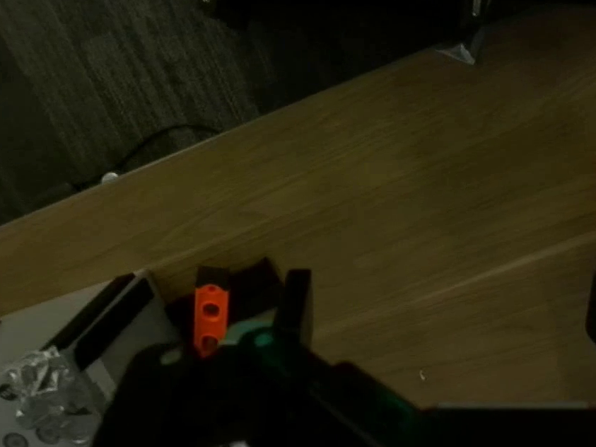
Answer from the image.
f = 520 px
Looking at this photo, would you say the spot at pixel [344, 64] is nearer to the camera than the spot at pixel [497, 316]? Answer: No
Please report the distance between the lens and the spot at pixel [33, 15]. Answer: 1.35 m
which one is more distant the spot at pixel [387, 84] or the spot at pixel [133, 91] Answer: The spot at pixel [133, 91]
